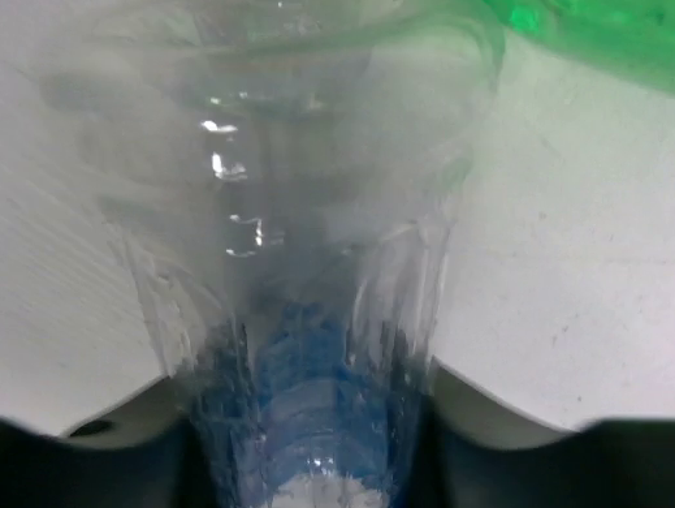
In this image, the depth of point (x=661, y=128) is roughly 13.2cm.
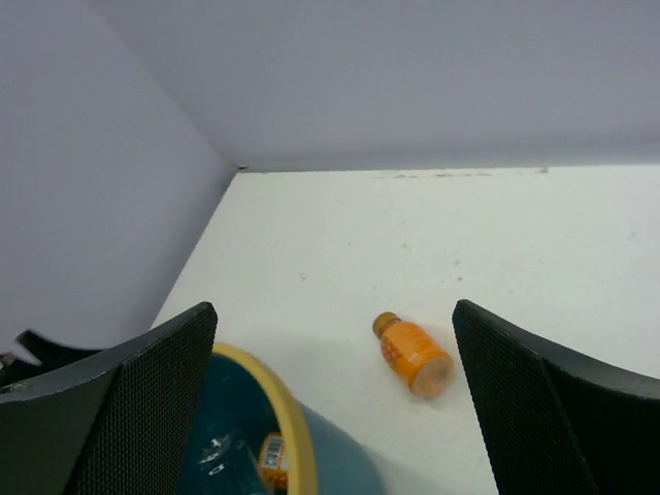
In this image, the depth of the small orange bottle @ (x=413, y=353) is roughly 47.2cm.
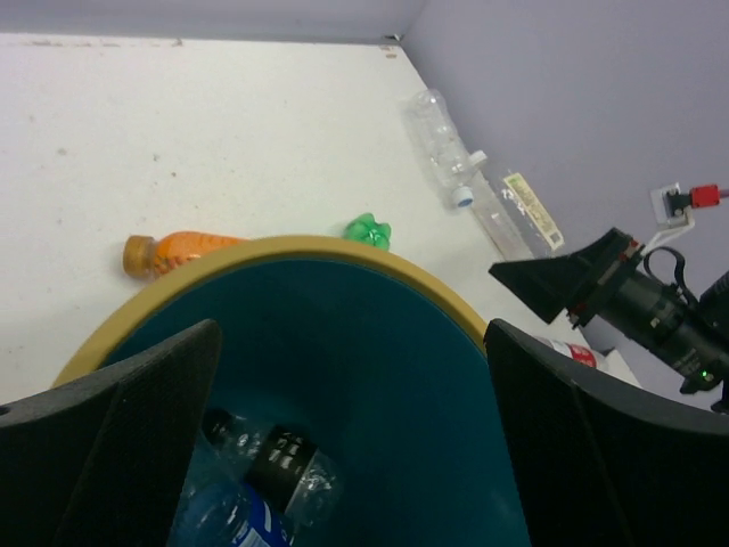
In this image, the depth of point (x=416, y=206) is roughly 69.4cm.
